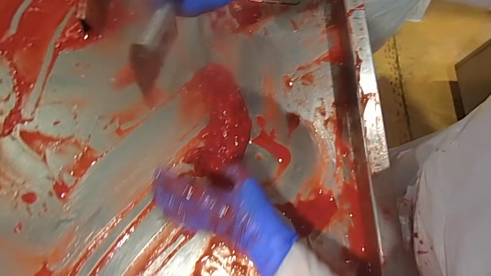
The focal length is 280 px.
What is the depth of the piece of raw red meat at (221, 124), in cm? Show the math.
Edge pixels: (214, 63), (210, 174)
Actual size ~ 19.6 cm
Size in the image = sqrt((214 - 210)**2 + (174 - 63)**2) = 111 px
Distance from the camera = focal length * actual size / size in the image = 280 * 19.6 / 111 = 49.4 cm
